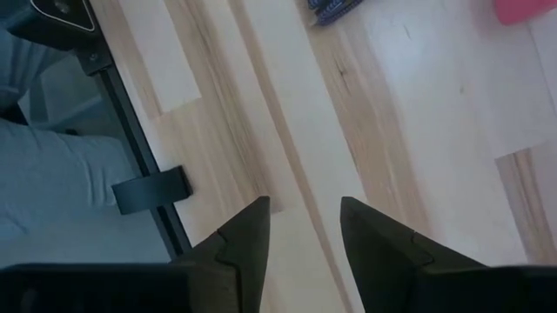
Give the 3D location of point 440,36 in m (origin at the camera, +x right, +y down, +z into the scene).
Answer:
(0.108, -0.082, 0.187)

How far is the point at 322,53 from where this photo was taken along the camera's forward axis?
0.646 ft

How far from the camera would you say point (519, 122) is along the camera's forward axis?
0.617ft

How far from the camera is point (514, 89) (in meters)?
0.186

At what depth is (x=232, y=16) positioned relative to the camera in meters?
0.201

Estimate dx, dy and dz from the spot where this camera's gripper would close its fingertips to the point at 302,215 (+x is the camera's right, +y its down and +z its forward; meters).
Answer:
(0.007, 0.025, 0.105)

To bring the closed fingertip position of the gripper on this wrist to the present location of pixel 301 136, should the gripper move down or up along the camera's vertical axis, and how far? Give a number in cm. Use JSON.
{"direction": "up", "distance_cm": 3.4}

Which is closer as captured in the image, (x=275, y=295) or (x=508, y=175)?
(x=508, y=175)

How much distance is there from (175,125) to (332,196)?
13.0cm

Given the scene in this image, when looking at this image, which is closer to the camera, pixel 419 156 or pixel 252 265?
pixel 252 265

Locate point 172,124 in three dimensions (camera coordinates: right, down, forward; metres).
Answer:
(-0.082, -0.026, 0.216)

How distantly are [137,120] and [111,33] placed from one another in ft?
0.223

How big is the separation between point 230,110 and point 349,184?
10.4 cm

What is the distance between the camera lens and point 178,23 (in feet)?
0.674

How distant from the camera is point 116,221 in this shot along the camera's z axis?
0.843ft

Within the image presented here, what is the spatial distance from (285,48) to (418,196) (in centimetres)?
14.3

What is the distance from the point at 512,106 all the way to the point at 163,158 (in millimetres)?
252

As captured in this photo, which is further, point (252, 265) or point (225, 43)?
point (225, 43)

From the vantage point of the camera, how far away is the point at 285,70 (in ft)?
0.660

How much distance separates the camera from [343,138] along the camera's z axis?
7.99 inches

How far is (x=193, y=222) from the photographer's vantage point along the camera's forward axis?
0.225 meters

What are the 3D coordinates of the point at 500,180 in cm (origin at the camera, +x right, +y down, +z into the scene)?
(15.5, 1.5, 19.4)

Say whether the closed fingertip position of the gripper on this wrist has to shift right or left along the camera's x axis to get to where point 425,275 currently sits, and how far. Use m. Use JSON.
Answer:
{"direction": "right", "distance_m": 0.019}

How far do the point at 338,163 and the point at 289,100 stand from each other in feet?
0.190

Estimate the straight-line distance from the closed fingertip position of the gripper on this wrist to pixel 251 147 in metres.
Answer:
0.110
